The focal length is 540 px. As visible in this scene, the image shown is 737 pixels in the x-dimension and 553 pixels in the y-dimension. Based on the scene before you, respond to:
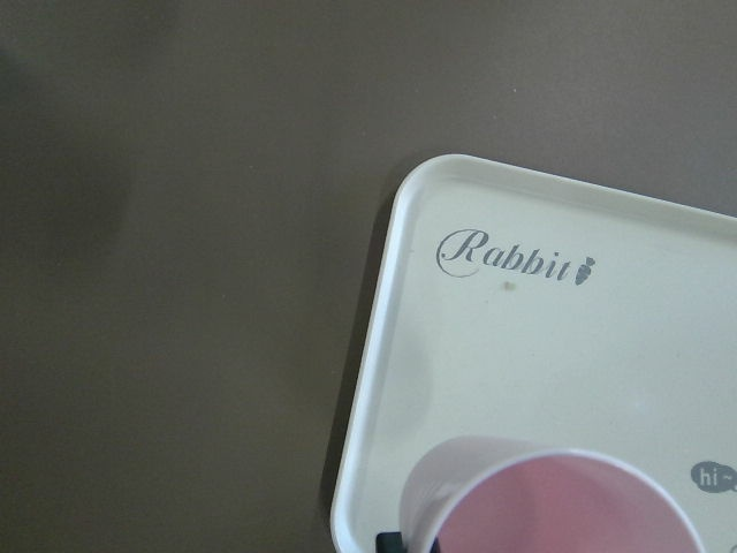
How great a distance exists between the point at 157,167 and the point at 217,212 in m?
0.04

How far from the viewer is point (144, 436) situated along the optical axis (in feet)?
0.87

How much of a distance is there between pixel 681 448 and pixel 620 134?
0.18m

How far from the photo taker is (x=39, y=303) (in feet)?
0.87

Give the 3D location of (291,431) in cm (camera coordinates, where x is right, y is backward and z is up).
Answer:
(-3.9, -27.1, -7.7)

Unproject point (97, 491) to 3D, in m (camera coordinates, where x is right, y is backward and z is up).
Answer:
(-0.132, -0.259, -0.103)

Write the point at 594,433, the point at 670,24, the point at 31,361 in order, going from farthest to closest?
the point at 670,24 > the point at 594,433 > the point at 31,361

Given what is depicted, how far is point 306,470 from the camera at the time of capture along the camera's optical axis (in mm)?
270

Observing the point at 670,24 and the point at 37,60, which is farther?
the point at 670,24

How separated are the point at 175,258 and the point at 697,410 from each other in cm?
29.2

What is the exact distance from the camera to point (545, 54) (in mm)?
307

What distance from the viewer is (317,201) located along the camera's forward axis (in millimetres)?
285

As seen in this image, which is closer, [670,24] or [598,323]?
[598,323]

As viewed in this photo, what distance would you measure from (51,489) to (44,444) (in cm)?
2.2

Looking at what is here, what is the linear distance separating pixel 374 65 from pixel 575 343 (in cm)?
18.8

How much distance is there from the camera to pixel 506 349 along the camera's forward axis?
0.29m

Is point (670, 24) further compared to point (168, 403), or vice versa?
point (670, 24)

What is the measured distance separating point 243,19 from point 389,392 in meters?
0.22

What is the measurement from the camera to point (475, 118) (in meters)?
0.30

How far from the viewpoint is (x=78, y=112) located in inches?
10.92

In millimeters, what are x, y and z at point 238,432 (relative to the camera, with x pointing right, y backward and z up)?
(-65, -269, -77)

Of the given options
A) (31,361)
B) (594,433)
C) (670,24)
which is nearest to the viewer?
(31,361)

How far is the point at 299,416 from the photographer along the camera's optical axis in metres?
0.27
